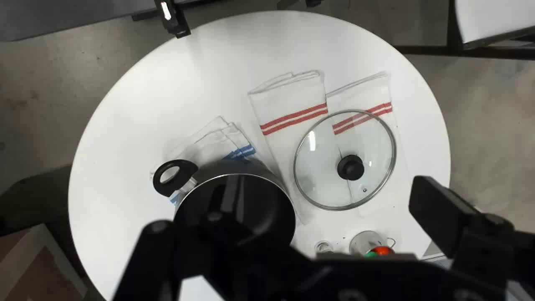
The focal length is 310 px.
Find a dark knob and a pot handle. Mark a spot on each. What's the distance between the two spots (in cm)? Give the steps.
Dark knob: at (350, 168), depth ≈ 67.5 cm
Pot handle: at (166, 187), depth ≈ 54.9 cm
Gap across the image ≈ 36.4 cm
Depth gap = 67.5 - 54.9 = 12.6 cm
Total distance = √(gap across the image² + depth gap²) = √(36.4² + 12.6²) = 38.5 cm
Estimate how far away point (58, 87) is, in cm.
121.4
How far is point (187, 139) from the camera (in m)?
0.638
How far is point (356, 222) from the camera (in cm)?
78.8
